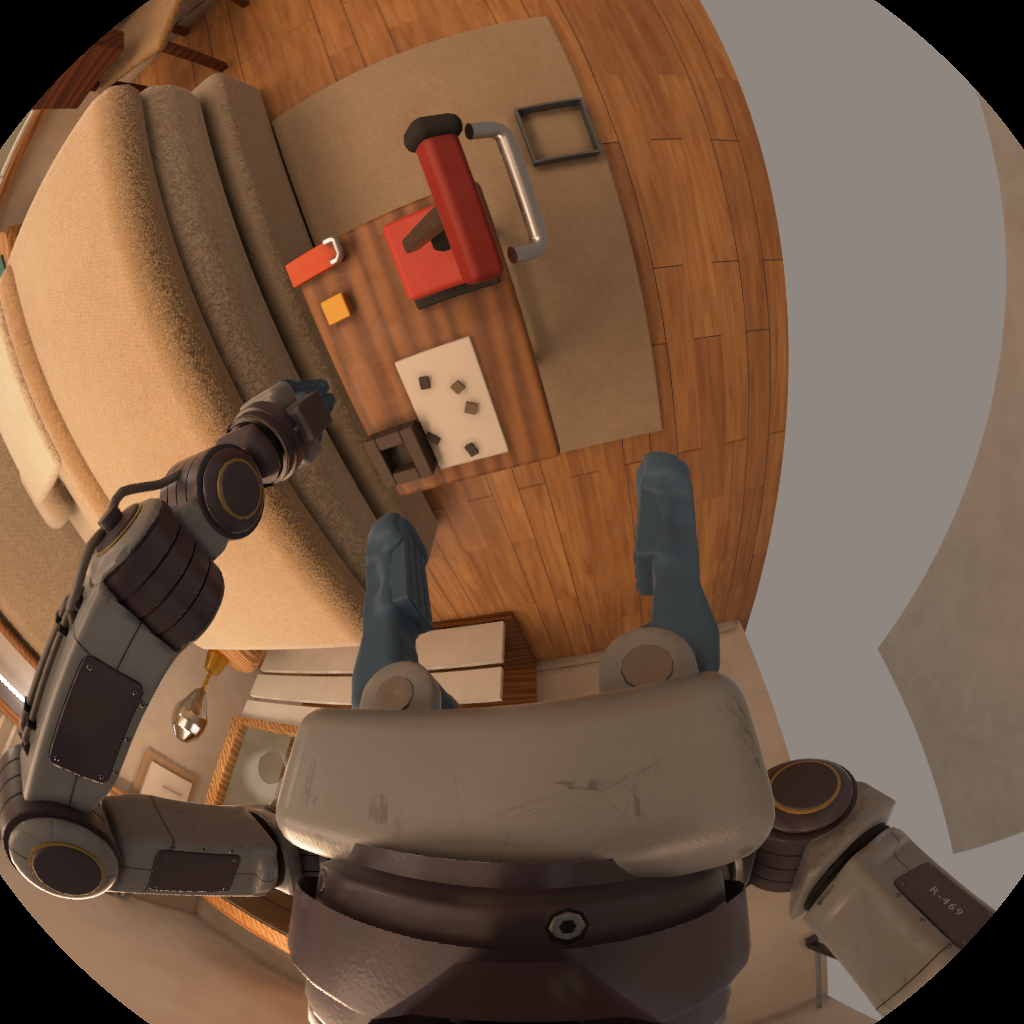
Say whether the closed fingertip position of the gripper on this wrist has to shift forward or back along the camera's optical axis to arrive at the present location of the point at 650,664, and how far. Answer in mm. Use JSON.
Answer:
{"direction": "back", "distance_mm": 63}

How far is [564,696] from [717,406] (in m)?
2.112

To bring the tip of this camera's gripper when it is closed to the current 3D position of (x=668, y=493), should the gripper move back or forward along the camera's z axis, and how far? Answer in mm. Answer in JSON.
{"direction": "back", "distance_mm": 28}

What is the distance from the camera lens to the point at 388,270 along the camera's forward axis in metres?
0.575

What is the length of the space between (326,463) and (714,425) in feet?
5.342

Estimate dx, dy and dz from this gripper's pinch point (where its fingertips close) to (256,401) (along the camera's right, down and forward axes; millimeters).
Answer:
(-205, -86, 120)

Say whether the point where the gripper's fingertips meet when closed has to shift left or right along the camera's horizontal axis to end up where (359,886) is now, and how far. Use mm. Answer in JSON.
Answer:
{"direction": "left", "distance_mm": 20}

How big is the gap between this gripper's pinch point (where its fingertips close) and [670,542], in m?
0.053

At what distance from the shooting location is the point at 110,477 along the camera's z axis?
79.8cm

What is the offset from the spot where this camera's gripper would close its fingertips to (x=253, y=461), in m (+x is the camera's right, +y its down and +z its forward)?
(-0.178, -0.033, 0.089)

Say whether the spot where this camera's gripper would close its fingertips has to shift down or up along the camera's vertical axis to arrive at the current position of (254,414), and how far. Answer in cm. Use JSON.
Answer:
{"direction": "up", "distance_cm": 7.1}

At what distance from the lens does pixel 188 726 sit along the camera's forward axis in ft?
4.885

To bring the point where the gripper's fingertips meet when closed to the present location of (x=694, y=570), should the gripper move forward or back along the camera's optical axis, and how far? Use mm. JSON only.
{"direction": "back", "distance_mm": 48}

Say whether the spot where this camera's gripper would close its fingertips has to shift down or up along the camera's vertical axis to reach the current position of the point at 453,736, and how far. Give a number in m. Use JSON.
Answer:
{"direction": "down", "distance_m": 0.032}

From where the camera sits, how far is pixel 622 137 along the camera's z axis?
0.848 metres

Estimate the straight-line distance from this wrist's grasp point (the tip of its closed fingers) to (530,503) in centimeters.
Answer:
172.8

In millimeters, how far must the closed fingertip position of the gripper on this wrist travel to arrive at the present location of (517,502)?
1724

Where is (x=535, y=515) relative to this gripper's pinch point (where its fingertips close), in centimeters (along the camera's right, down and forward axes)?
(11.4, 1.9, 176.9)

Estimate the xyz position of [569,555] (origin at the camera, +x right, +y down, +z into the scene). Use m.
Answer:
(0.316, 0.239, 2.054)

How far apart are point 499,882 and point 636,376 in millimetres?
1599
